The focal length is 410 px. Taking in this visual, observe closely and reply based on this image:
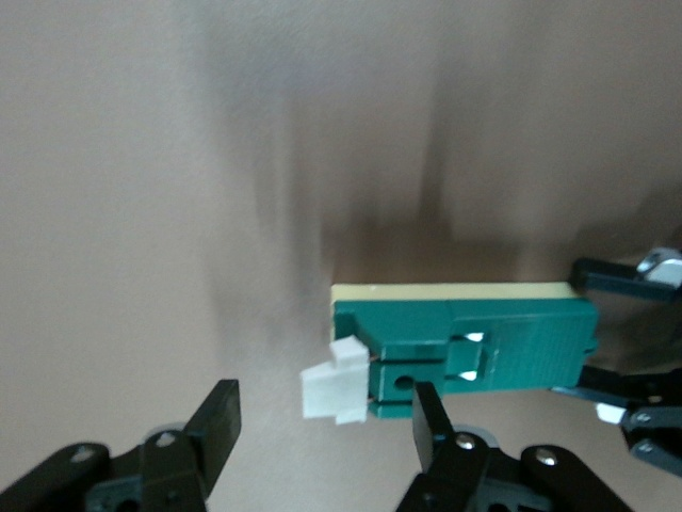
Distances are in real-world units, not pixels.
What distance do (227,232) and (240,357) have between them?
0.069 m

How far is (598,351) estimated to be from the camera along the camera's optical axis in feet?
0.740

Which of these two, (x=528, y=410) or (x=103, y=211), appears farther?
(x=528, y=410)

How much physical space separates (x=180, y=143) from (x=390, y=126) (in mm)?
87

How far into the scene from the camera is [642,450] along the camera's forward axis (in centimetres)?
20.7

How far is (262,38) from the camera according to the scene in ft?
0.509

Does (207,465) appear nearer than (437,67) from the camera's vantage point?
Yes

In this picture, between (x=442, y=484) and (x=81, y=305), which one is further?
(x=81, y=305)

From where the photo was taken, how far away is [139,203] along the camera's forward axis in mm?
178

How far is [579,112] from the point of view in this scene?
171 mm

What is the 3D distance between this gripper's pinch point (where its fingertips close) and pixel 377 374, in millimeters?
28

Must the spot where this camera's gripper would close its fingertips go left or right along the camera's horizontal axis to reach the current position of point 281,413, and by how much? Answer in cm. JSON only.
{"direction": "left", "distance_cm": 2.4}

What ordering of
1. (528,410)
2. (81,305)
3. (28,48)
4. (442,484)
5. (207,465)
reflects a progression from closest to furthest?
1. (442,484)
2. (207,465)
3. (28,48)
4. (81,305)
5. (528,410)

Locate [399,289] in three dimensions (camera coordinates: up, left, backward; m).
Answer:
(-0.015, -0.026, -0.194)

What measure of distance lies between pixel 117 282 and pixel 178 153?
0.070m

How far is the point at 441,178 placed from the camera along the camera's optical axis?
0.590 ft

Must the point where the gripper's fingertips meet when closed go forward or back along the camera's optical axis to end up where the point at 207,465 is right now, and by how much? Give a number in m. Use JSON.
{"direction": "back", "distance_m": 0.033}

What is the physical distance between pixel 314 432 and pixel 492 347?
0.117m

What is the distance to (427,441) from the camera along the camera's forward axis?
0.399ft

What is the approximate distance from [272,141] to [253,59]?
0.103ft

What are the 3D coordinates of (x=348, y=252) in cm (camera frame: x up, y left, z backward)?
(0.2, -0.2, -19.2)

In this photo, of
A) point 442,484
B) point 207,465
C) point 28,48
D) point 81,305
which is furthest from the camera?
point 81,305

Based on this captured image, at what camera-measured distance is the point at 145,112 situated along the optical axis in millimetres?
164

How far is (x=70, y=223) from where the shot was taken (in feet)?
0.593

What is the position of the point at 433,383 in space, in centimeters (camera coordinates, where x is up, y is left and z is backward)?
(-5.2, -3.7, -16.9)

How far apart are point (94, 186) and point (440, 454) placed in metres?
0.169

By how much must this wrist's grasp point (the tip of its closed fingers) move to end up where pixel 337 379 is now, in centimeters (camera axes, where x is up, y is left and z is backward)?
(1.2, -0.8, 0.2)
